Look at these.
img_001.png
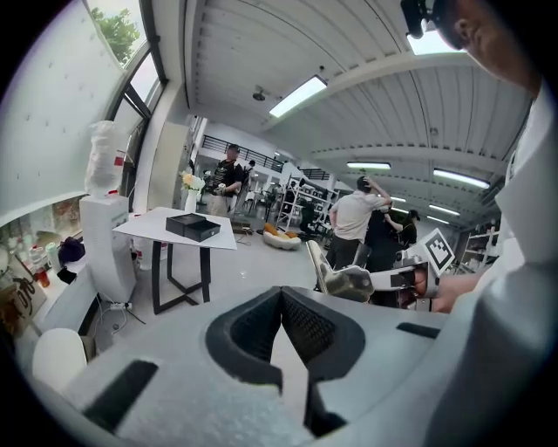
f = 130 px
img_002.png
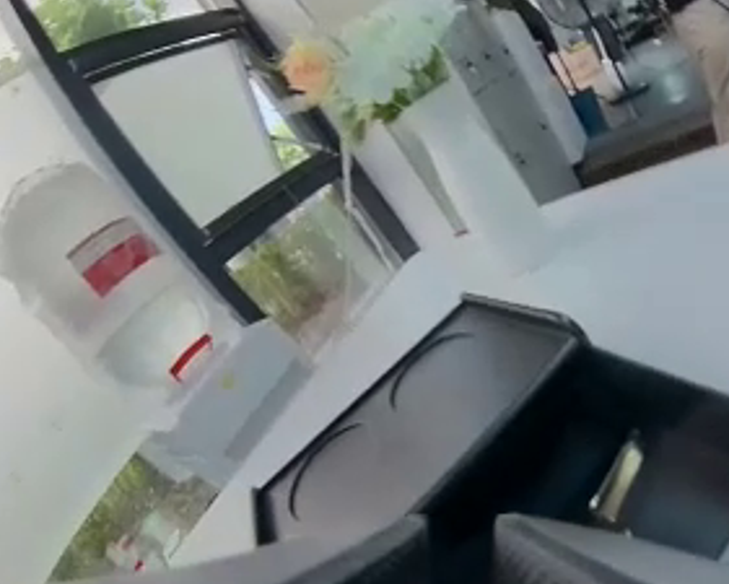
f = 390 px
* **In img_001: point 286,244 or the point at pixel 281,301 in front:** the point at pixel 281,301
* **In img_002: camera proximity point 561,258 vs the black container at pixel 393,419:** the black container at pixel 393,419
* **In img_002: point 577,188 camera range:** 2.09m
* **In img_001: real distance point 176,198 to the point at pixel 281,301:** 2.69m
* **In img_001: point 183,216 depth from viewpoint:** 0.77m
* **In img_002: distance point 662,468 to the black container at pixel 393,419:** 0.18m
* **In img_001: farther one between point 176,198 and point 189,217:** point 176,198
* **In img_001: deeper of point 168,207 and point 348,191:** point 348,191
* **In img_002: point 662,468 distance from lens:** 0.15m
